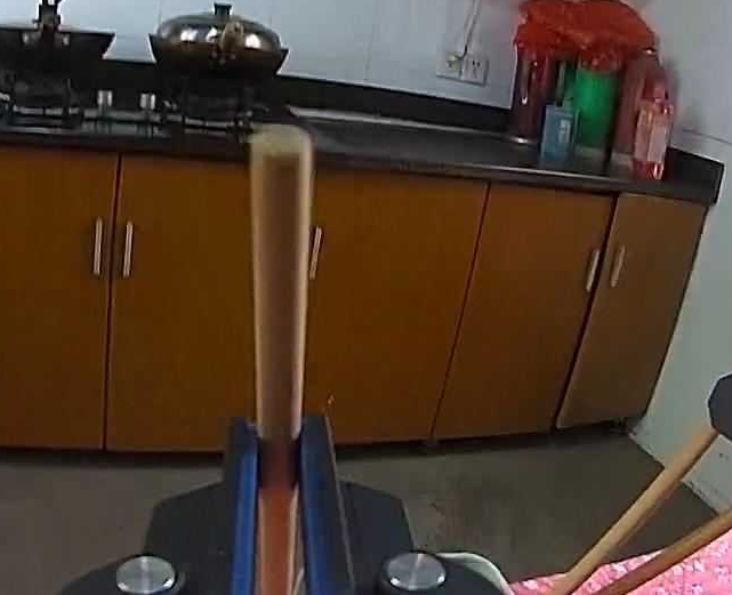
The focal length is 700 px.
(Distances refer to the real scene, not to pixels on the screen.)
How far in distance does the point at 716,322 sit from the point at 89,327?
5.330 ft

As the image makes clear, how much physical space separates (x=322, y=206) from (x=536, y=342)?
2.304 feet

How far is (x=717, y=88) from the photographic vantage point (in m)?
1.793

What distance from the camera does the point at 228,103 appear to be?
1.532m

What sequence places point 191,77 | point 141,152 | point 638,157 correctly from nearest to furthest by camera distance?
1. point 141,152
2. point 191,77
3. point 638,157

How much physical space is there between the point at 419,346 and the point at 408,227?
11.77 inches

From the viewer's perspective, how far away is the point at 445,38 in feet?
6.553

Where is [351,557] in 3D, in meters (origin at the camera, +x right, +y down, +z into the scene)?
(-0.001, 0.033, 0.086)

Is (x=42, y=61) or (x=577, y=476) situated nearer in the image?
(x=42, y=61)

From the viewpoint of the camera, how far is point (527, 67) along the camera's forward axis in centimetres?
200.8

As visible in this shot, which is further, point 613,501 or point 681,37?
point 681,37

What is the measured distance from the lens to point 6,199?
119.8 centimetres

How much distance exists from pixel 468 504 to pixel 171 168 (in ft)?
3.428

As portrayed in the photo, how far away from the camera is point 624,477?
1881 mm

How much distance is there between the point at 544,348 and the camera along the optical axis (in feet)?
5.906

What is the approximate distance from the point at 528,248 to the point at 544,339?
27.0 cm

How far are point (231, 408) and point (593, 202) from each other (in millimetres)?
1003

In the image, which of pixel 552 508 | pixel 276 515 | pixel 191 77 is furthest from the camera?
pixel 552 508

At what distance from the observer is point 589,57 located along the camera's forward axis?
1.906 meters

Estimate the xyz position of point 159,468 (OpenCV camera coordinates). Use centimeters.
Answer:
(-47.3, 40.3, 155.0)

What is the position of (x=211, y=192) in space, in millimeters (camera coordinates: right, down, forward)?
(-301, -206, 1342)

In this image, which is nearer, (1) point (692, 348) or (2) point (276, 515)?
(2) point (276, 515)

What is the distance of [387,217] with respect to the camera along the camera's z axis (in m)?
1.502
